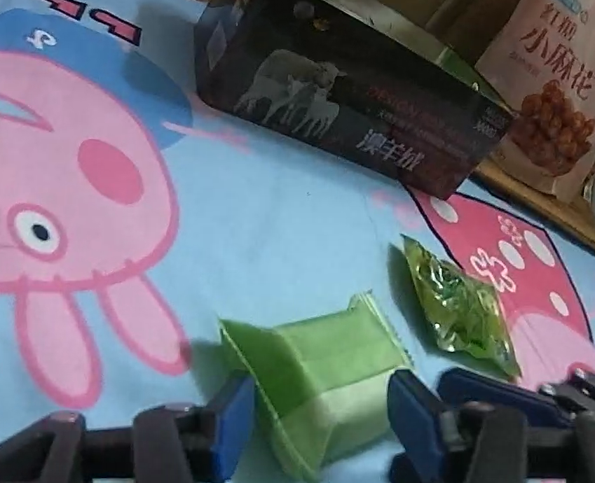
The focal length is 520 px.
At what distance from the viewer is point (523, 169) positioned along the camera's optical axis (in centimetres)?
50.4

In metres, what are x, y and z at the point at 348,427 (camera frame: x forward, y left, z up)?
(0.154, -0.015, -0.058)

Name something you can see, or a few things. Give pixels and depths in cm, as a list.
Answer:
- crinkly green foil snack [459,316]: 25.4 cm
- pink snack bag [568,75]: 44.8 cm
- dark open box [353,96]: 29.5 cm
- pale green wrapped snack [326,395]: 15.3 cm

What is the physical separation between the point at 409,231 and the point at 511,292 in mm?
90

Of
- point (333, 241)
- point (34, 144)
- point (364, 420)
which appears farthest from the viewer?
point (333, 241)

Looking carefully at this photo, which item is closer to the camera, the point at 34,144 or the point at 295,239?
the point at 34,144

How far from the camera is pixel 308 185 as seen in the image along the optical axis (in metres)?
0.282

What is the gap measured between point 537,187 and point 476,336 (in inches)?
13.05

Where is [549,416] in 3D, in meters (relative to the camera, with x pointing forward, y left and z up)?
(0.177, -0.097, -0.068)

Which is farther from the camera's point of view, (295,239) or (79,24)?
(79,24)

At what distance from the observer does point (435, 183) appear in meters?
0.360

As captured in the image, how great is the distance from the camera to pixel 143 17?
12.44 inches

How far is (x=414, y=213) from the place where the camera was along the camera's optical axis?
1.083 feet

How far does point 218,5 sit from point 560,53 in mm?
331

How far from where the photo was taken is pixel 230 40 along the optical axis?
10.41 inches

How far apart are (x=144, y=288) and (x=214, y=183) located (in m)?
0.076

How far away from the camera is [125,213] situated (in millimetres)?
195

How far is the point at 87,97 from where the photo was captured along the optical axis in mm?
228
